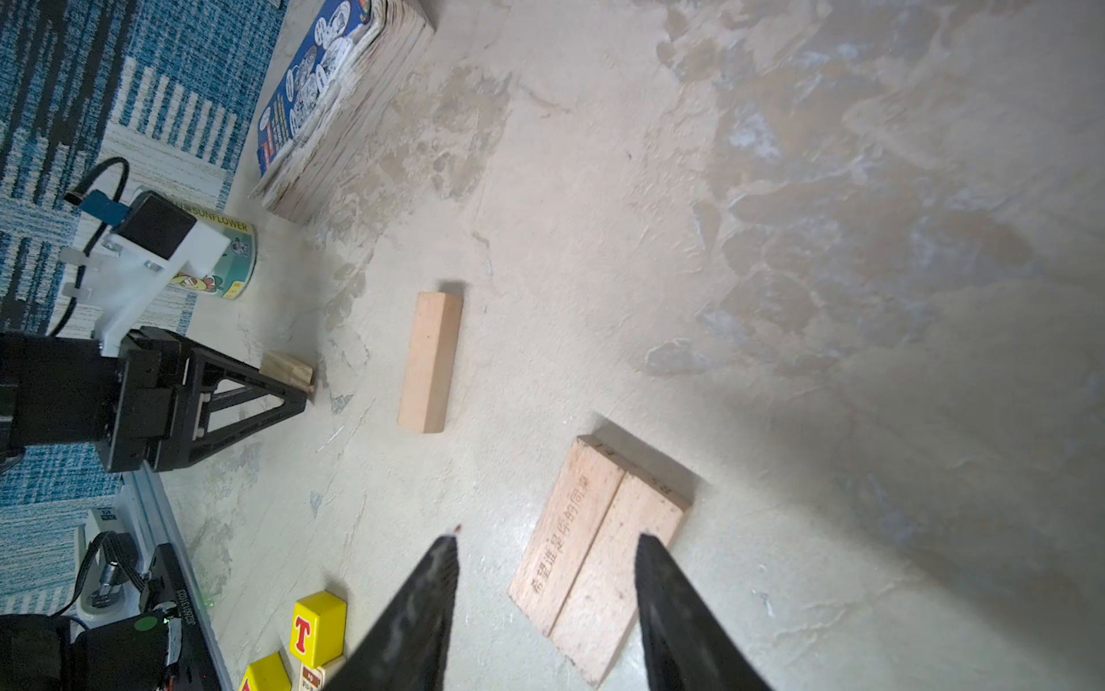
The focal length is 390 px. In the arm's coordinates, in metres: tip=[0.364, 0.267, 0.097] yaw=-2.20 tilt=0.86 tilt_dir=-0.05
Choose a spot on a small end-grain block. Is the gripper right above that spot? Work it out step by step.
Small end-grain block: pixel (646, 507)
Spot straight below the gripper: (634, 515)
Offset right in the image: about 0.005 m
Offset up in the image: about 0.003 m
Image right, in the arm's axes = (cos(yaw), sin(yaw)) = (cos(-2.20), sin(-2.20)) = (-0.589, -0.808)
Image up, in the arm's axes = (-sin(yaw), cos(yaw)) = (0.808, -0.589)
Move = offset right * image right + offset up * image up = 0.005 * (-0.589, -0.808) + 0.003 * (0.808, -0.589) = (-0.001, -0.006) m
Target = tip + move = (0.364, 0.267) + (-0.001, -0.006) = (0.363, 0.261) m
Distance to move = sqrt((-0.001)^2 + (-0.006)^2) = 0.006 m
Lined up (within 0.02 m)? 0.006 < 0.02, so yes
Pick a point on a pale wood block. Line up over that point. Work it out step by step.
Pale wood block: pixel (423, 401)
Spot straight below the gripper: (634, 515)
Offset right in the image: about -0.120 m
Offset up in the image: about 0.045 m
Image right, in the arm's axes = (cos(yaw), sin(yaw)) = (cos(-2.20), sin(-2.20)) = (-0.589, -0.808)
Image up, in the arm's axes = (-sin(yaw), cos(yaw)) = (0.808, -0.589)
Move = offset right * image right + offset up * image up = -0.120 * (-0.589, -0.808) + 0.045 * (0.808, -0.589) = (0.107, 0.070) m
Target = tip + move = (0.364, 0.267) + (0.107, 0.070) = (0.471, 0.337) m
Distance to move = sqrt(0.107^2 + 0.070^2) = 0.128 m
Lined up already (within 0.02 m)? 0.128 >= 0.02, so no
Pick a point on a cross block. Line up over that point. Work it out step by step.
Cross block: pixel (316, 646)
Spot straight below the gripper: (634, 515)
Offset right in the image: about -0.206 m
Offset up in the image: about -0.088 m
Image right, in the arm's axes = (cos(yaw), sin(yaw)) = (cos(-2.20), sin(-2.20)) = (-0.589, -0.808)
Image up, in the arm's axes = (-sin(yaw), cos(yaw)) = (0.808, -0.589)
Move = offset right * image right + offset up * image up = -0.206 * (-0.589, -0.808) + (-0.088) * (0.808, -0.589) = (0.050, 0.218) m
Target = tip + move = (0.364, 0.267) + (0.050, 0.218) = (0.414, 0.485) m
Distance to move = sqrt(0.050^2 + 0.218^2) = 0.224 m
Lined up already (within 0.02 m)? 0.224 >= 0.02, so no
